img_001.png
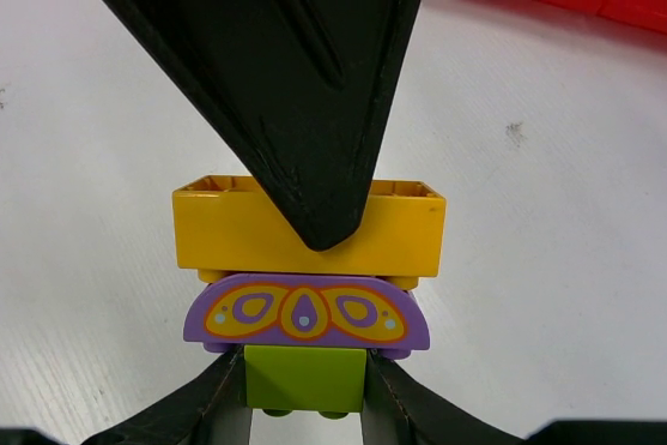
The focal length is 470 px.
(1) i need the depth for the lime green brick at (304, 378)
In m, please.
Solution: 0.125 m
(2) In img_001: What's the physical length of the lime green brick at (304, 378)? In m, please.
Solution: 0.031 m
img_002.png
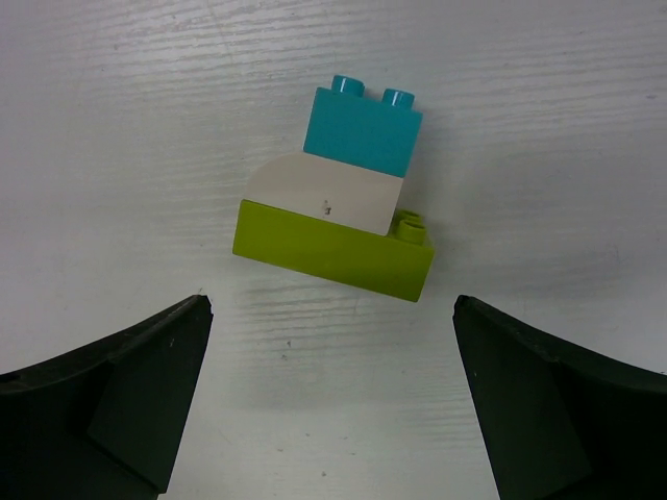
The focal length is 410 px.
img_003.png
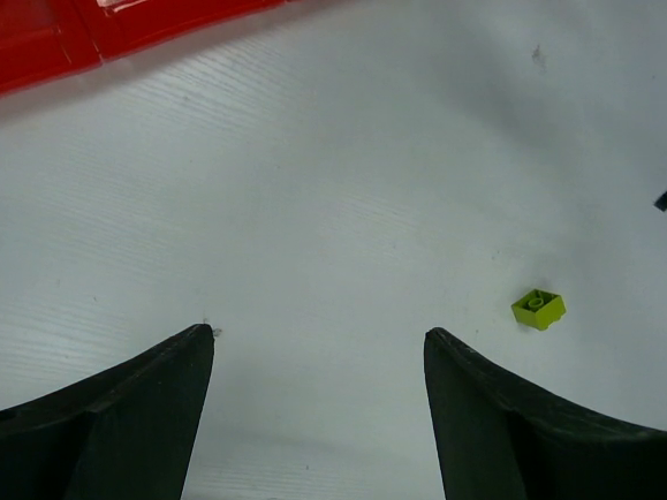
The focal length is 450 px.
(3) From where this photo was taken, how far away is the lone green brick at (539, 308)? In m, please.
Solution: 0.403 m
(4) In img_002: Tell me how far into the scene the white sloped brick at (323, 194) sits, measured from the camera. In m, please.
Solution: 0.125 m
